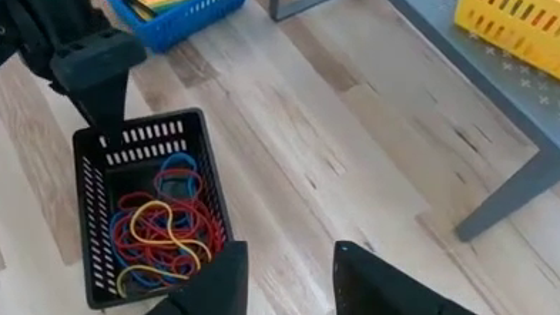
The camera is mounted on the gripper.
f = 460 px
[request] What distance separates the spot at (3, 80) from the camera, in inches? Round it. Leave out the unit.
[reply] 19
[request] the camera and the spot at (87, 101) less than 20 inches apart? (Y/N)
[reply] Y
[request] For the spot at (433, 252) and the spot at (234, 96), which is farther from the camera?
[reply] spot at (234, 96)
